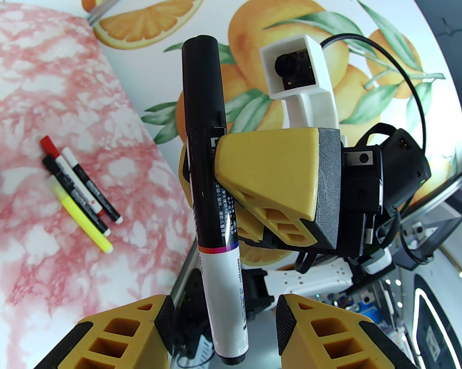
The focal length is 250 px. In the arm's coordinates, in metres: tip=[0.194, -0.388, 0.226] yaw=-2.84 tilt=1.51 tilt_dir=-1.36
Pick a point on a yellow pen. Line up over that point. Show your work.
Yellow pen: pixel (68, 203)
Spot straight below the gripper: (211, 298)
Offset right in the picture ≈ -0.035 m
Offset up in the picture ≈ 0.166 m
Picture right, in the arm's axes = (cos(yaw), sin(yaw)) = (cos(-2.84), sin(-2.84)) = (-0.955, -0.297)
Picture up, in the arm's axes = (-sin(yaw), cos(yaw)) = (0.297, -0.955)
Move = offset right × picture right + offset up × picture up = -0.035 × (-0.955, -0.297) + 0.166 × (0.297, -0.955) = (0.083, -0.148) m
New position = tip + move = (0.194, -0.388) + (0.083, -0.148) = (0.277, -0.536) m
Length of the move = √(0.083² + (-0.148)²) = 0.170 m
Already lined up (within 0.02 m)? 0.170 ≥ 0.02, so no
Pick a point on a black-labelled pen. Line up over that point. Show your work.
Black-labelled pen: pixel (203, 86)
Spot straight below the gripper: (211, 298)
Offset right in the picture ≈ -0.062 m
Offset up in the picture ≈ 0.038 m
Picture right, in the arm's axes = (cos(yaw), sin(yaw)) = (cos(-2.84), sin(-2.84)) = (-0.955, -0.297)
Picture up, in the arm's axes = (-sin(yaw), cos(yaw)) = (0.297, -0.955)
Move = offset right × picture right + offset up × picture up = -0.062 × (-0.955, -0.297) + 0.038 × (0.297, -0.955) = (0.070, -0.018) m
New position = tip + move = (0.194, -0.388) + (0.070, -0.018) = (0.264, -0.406) m
Length of the move = √(0.070² + (-0.018)²) = 0.072 m
Already lined up (within 0.02 m)? 0.072 ≥ 0.02, so no
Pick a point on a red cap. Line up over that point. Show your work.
Red cap: pixel (47, 144)
Spot straight below the gripper: (211, 298)
Offset right in the picture ≈ -0.114 m
Offset up in the picture ≈ 0.208 m
Picture right, in the arm's axes = (cos(yaw), sin(yaw)) = (cos(-2.84), sin(-2.84)) = (-0.955, -0.297)
Picture up, in the arm's axes = (-sin(yaw), cos(yaw)) = (0.297, -0.955)
Move = offset right × picture right + offset up × picture up = -0.114 × (-0.955, -0.297) + 0.208 × (0.297, -0.955) = (0.171, -0.165) m
New position = tip + move = (0.194, -0.388) + (0.171, -0.165) = (0.365, -0.553) m
Length of the move = √(0.171² + (-0.165)²) = 0.238 m
Already lined up (within 0.02 m)? 0.238 ≥ 0.02, so no
